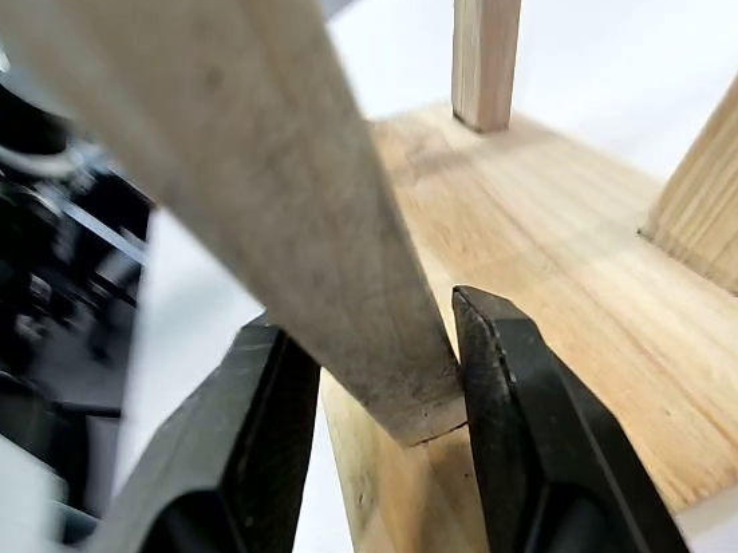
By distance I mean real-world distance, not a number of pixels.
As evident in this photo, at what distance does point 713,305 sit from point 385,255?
11.3 centimetres

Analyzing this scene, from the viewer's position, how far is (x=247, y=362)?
0.212 ft

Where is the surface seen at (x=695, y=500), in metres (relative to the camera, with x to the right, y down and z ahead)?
(0.070, 0.048, 0.085)

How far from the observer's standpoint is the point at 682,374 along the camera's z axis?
0.338 ft

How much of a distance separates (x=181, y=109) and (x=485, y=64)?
205mm

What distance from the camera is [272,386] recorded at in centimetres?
6.2

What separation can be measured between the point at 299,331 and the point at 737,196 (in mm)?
127

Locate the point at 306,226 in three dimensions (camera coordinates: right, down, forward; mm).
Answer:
(-9, -7, 57)

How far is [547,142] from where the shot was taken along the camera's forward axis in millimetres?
213

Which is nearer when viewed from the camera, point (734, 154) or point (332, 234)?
point (332, 234)

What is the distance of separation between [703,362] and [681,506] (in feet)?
0.130

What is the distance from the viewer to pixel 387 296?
6.5cm

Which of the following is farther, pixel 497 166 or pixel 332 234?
pixel 497 166

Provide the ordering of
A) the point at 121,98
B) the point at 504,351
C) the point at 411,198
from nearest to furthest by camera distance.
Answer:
the point at 121,98
the point at 504,351
the point at 411,198

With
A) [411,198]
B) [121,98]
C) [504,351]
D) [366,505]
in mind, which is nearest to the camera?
[121,98]

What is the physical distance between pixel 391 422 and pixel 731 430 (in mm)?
79

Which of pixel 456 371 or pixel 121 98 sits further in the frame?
pixel 456 371

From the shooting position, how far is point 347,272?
61 millimetres

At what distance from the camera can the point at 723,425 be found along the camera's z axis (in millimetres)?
93

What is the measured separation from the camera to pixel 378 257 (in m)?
0.061

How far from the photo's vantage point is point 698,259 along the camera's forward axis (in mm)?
125

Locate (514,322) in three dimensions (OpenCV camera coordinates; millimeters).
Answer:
(25, 8, 70)

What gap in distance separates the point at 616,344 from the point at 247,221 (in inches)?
4.17
